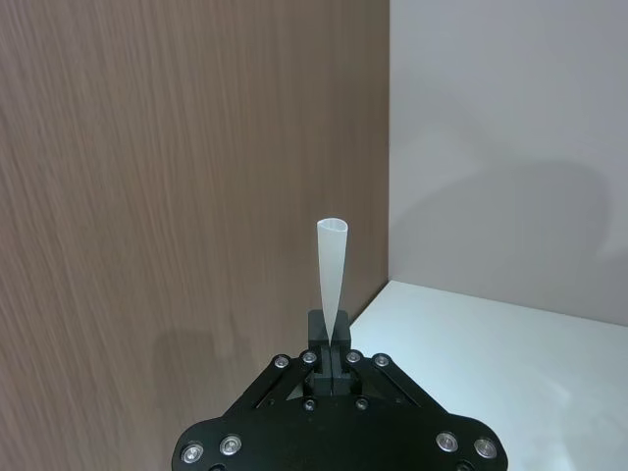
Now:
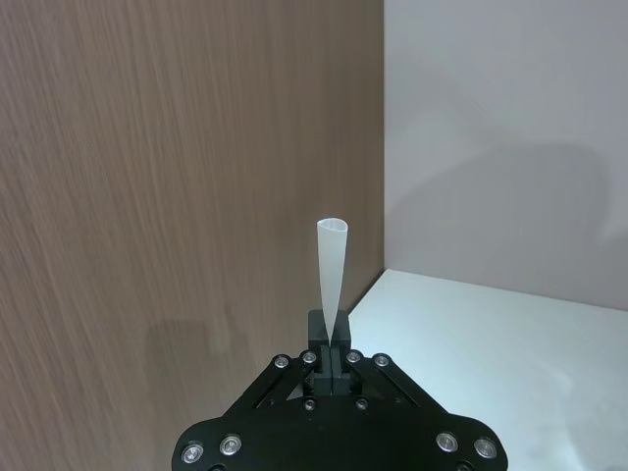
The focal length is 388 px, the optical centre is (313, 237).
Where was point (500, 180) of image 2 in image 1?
[502, 194]
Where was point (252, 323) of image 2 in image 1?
[256, 329]
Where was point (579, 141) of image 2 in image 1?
[579, 158]
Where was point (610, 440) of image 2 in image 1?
[606, 452]
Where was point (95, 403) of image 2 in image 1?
[106, 402]
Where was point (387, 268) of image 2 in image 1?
[390, 279]
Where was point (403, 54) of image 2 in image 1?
[408, 71]
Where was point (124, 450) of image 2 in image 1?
[131, 448]
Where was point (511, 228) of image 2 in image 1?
[513, 241]
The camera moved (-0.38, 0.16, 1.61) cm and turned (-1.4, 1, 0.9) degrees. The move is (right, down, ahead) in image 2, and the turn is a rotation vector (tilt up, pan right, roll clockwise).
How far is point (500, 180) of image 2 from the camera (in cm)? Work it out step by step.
In image 1: (502, 194)
Lens distortion: small
With the camera's turn undone = (502, 194) rotated by (1.4, -1, -0.9) degrees = (493, 182)
Parallax in x = 493 - 500 = -7 px, too small to triangulate
Depth ~ 61.6 cm
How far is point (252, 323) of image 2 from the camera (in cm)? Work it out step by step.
In image 1: (256, 329)
Lens distortion: small
With the camera's turn undone = (256, 329) rotated by (1.4, -1, -0.9) degrees = (251, 320)
Parallax in y = 320 - 323 = -3 px, too small to triangulate
Depth ~ 41.4 cm
